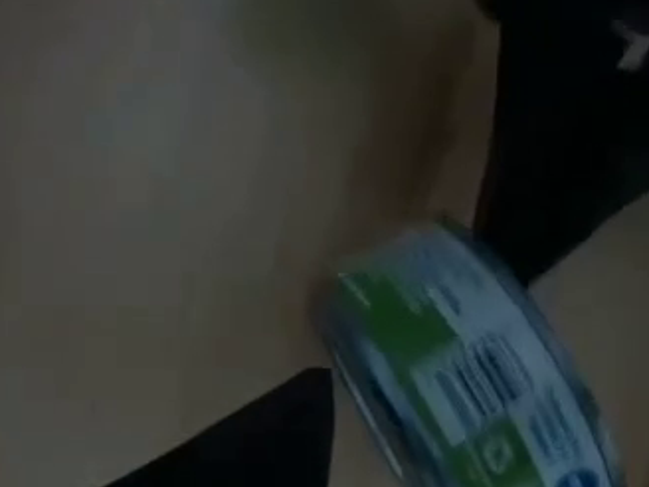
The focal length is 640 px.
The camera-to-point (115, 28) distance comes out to 179 millimetres.
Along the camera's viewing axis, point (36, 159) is 175 millimetres out.
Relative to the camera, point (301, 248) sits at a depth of 184 millimetres.
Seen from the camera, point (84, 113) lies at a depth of 177 millimetres.
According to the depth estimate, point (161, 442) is 177 millimetres from the camera.
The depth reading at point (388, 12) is 191 millimetres.
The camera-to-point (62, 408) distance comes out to 174 millimetres.
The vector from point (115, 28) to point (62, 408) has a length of 98 millimetres.
